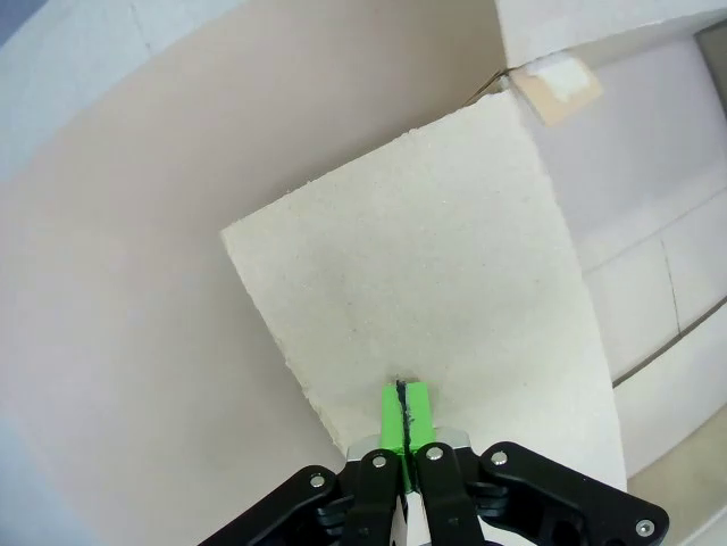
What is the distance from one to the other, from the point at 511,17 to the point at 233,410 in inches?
11.04

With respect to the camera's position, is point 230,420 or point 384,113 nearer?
point 384,113

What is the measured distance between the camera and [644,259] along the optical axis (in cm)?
24.9

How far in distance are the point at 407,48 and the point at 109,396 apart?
1.075 feet

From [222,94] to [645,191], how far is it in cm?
29.1

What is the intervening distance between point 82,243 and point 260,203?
14.0cm

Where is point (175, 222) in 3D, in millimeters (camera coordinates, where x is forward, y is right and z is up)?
(243, -119, 35)

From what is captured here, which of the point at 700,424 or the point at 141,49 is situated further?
the point at 700,424

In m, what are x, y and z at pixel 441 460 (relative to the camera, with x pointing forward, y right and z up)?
(0.096, 0.020, -0.046)

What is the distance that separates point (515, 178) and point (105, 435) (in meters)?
0.351

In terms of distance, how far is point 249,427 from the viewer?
276 millimetres

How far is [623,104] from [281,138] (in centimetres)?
23.0

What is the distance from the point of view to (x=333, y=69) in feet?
0.732

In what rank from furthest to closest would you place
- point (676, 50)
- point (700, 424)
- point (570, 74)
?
point (700, 424) > point (676, 50) > point (570, 74)

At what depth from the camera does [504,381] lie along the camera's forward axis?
0.146 metres

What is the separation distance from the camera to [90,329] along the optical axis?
26.1 cm

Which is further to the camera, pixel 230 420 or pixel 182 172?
pixel 230 420

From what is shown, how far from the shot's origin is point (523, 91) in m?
0.128

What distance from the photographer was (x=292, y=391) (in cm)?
26.9

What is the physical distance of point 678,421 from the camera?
0.924 feet

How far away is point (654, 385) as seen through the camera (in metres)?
0.270

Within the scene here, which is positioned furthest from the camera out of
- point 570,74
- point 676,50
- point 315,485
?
point 676,50

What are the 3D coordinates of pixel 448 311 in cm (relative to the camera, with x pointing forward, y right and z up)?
(14.1, 3.0, -1.2)
